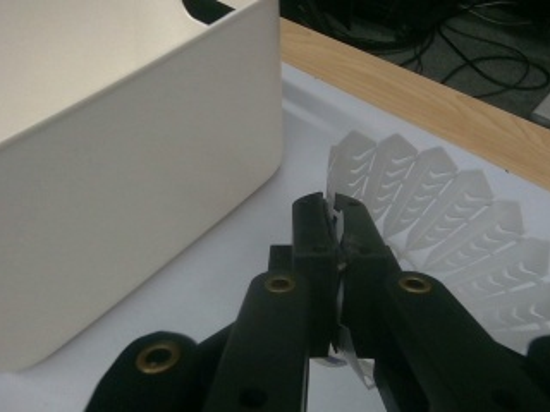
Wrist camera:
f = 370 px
<question>I want to know how far the spot at pixel column 169, row 30 is from the camera.</question>
<answer>approx. 31.4 centimetres</answer>
<question>What is the depth value of the skirt @ column 456, row 232?</question>
<answer>approx. 16.7 centimetres</answer>
<question>How far is the skirt @ column 456, row 232 to the spot at pixel column 298, row 18?</question>
<answer>approx. 143.8 centimetres</answer>
<question>How far away does the bin @ column 97, row 198 sit from the point where this was shot?</question>
<answer>approx. 17.7 centimetres</answer>
